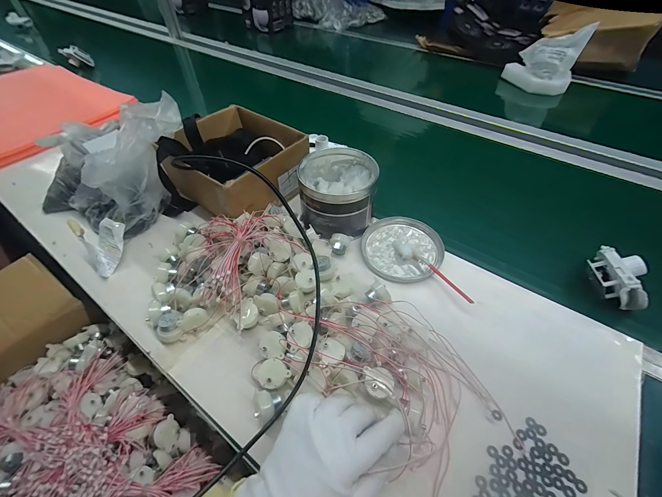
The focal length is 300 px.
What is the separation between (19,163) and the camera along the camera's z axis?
0.658 metres

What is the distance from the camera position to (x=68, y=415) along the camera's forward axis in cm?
40.3

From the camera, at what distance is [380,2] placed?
4.480 feet

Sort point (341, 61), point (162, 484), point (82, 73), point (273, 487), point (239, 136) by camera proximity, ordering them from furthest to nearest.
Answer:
point (341, 61), point (82, 73), point (239, 136), point (162, 484), point (273, 487)

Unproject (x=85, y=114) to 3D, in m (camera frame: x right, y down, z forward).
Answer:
(-0.738, -0.403, 0.891)

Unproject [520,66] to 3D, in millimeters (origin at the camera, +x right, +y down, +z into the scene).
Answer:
(559, -536, 876)

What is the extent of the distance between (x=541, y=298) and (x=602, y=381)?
0.113m

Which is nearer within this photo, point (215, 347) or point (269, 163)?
point (215, 347)

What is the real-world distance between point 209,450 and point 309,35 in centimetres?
161.4

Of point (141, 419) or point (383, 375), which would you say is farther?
point (141, 419)

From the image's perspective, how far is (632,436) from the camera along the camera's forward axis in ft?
1.026

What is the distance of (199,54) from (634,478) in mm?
1681

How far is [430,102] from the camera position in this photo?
81.1 cm

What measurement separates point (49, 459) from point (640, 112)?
5.022ft

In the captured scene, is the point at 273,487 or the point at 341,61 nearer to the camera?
the point at 273,487

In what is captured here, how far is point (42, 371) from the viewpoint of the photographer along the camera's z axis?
446mm

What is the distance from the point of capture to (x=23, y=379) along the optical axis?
1.452 ft

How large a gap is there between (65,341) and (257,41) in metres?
1.380

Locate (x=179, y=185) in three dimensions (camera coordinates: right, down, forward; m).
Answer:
(-0.270, -0.112, 0.527)

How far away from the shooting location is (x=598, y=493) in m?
0.284

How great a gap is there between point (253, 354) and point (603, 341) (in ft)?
1.476

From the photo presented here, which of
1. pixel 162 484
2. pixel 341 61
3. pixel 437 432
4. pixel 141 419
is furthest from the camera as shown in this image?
pixel 341 61

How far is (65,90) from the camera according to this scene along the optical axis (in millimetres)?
879
